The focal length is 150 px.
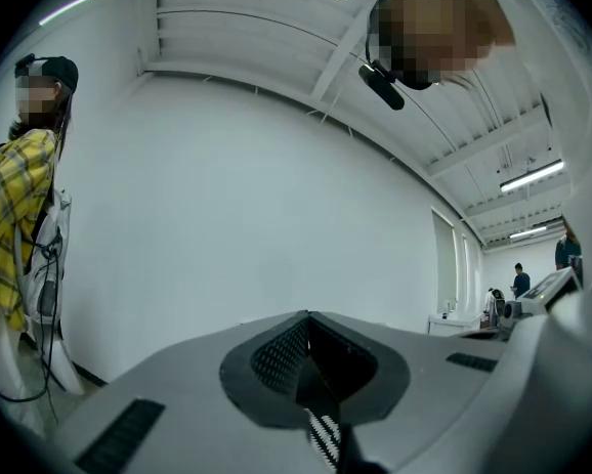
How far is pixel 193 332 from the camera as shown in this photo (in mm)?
692

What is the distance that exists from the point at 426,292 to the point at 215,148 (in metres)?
2.509

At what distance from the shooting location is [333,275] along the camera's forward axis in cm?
104.7

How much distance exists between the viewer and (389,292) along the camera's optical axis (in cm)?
119.1

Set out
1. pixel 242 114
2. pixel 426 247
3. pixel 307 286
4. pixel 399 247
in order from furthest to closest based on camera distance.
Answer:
pixel 426 247
pixel 399 247
pixel 242 114
pixel 307 286

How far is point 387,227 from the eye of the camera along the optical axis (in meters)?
1.366

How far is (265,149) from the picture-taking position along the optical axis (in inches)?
43.91

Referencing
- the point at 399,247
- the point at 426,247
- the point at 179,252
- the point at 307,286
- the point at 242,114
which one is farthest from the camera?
the point at 426,247

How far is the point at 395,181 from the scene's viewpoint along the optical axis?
5.385ft

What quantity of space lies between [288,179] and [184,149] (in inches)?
31.47

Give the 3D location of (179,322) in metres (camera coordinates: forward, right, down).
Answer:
(0.680, -0.640, 0.468)

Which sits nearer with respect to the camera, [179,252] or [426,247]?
[179,252]

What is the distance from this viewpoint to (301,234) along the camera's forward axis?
1.044 metres

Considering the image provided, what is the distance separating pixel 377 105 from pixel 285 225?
1.663 m

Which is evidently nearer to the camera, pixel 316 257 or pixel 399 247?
pixel 316 257

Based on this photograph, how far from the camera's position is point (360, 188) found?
4.454ft

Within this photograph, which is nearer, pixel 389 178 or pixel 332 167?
pixel 332 167

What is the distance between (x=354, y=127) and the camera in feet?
4.618

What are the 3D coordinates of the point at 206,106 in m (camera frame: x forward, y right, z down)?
(1.028, -0.821, -1.147)

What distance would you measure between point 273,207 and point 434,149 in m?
2.295

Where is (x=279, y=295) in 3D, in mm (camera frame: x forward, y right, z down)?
(898, -104, 351)

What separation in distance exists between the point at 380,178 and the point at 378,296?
4.127ft

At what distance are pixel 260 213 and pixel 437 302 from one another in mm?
2383
